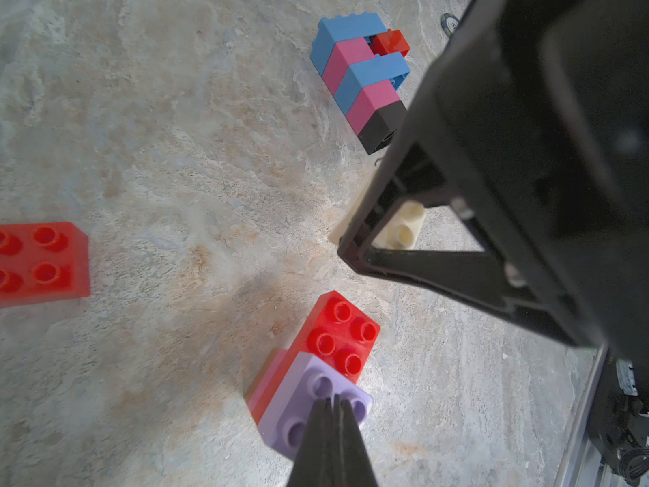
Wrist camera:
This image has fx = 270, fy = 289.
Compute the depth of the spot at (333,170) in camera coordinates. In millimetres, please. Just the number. 212
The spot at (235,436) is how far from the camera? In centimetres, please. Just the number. 14.2
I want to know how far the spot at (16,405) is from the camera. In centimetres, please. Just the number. 11.7
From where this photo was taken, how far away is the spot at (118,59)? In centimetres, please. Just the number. 17.2
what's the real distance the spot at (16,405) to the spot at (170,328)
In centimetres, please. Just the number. 6.1
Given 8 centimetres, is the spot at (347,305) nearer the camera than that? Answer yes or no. No
